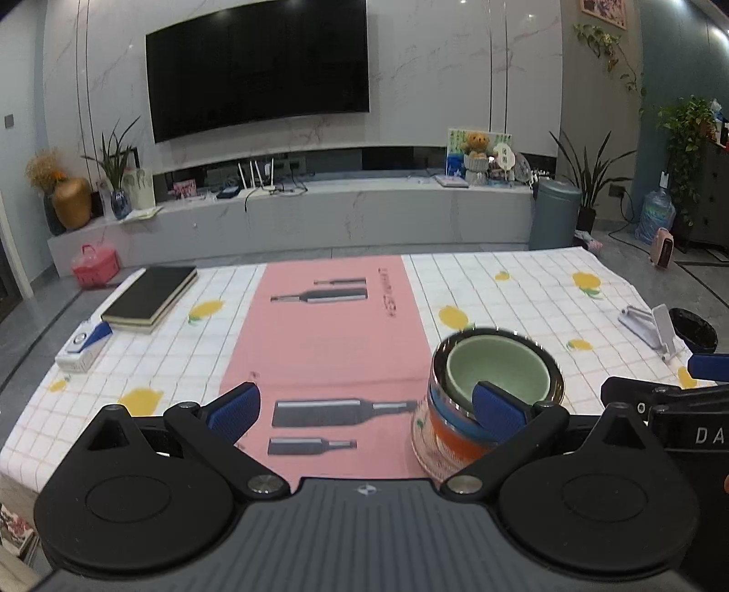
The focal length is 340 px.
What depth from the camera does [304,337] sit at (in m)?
0.515

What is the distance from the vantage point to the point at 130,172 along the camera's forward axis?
5.264 feet

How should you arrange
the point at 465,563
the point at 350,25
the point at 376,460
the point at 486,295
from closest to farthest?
the point at 465,563 → the point at 376,460 → the point at 486,295 → the point at 350,25

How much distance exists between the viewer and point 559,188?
4.668ft

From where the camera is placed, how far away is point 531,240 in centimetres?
171.2

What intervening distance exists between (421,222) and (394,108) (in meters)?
0.653

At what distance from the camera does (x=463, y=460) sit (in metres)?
0.274

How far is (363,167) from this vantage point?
181.9cm

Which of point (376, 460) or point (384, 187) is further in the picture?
point (384, 187)

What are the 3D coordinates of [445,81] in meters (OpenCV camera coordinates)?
(0.432, -1.209, 1.516)

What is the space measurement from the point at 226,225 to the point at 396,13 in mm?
1472

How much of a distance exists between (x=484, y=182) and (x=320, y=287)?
1434 mm

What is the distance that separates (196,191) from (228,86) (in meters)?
0.664

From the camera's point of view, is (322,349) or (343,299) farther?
(343,299)

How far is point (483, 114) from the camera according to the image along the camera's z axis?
161.9 centimetres

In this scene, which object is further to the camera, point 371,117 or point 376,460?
point 371,117

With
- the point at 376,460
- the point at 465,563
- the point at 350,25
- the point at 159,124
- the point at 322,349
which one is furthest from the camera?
the point at 159,124

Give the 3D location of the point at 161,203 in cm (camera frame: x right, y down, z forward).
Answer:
(-125.2, -61.7, 174.5)

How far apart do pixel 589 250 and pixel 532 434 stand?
6.439ft

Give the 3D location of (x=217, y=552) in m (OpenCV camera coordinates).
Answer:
(-0.023, 0.039, 0.039)

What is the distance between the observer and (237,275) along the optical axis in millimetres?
688

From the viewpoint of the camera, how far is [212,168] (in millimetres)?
1714

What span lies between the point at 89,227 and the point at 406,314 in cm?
217.9
